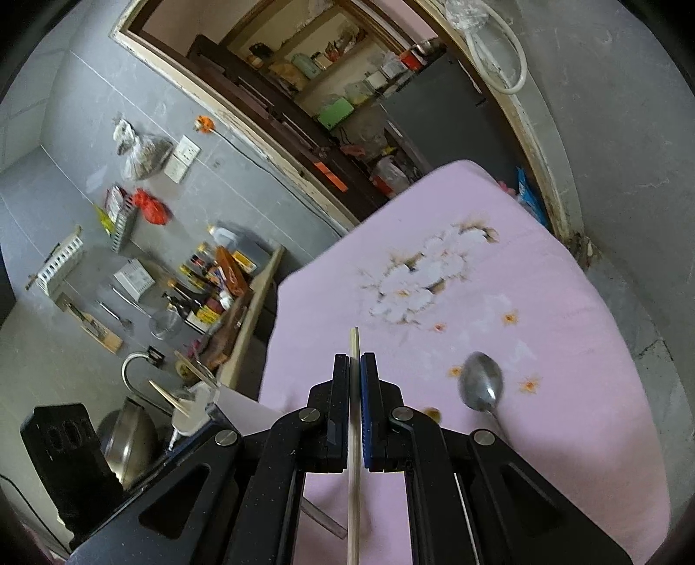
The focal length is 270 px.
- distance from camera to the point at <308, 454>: 0.067 metres.
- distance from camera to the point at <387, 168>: 1.596 metres.
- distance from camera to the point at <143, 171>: 0.643 metres.
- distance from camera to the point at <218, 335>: 0.749 metres.
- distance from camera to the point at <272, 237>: 0.932 metres.
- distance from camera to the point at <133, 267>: 0.849 metres.
